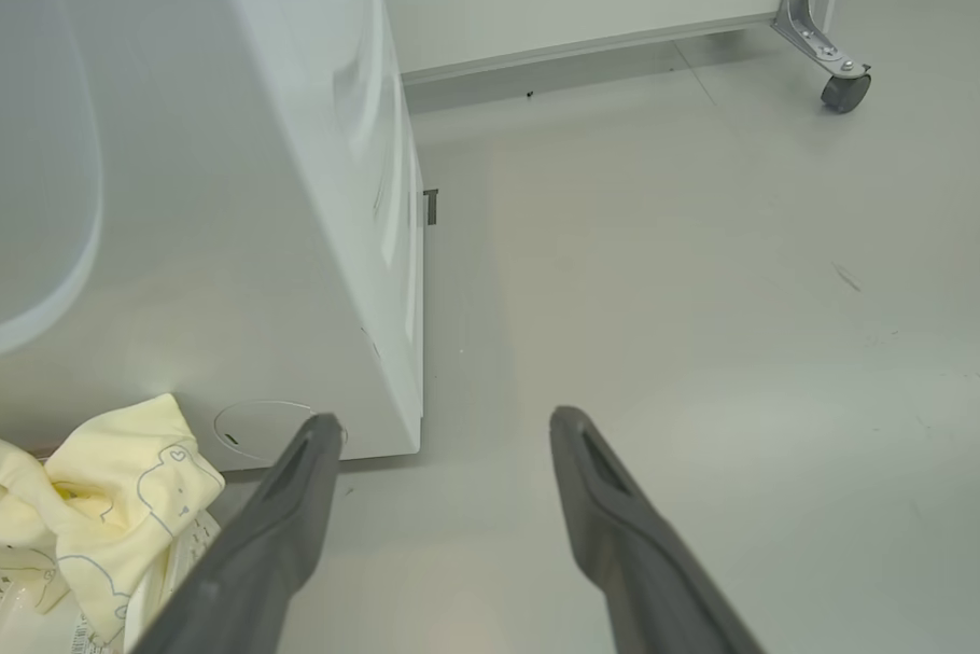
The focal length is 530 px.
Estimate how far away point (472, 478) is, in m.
0.49
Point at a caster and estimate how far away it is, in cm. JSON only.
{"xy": [842, 93], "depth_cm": 72.9}
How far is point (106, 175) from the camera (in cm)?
25.2
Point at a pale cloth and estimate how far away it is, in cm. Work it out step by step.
Pixel: (77, 516)
Opposite edges: (67, 439), (97, 641)
Span in the image = √((97 - 67)² + (641 - 439)²) = 204 px
Physical span ≈ 12.9 cm
Distance from the camera = focal length × physical span / span in the image = 530 × 12.9 / 204 = 33.5 cm
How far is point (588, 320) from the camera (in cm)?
58.7
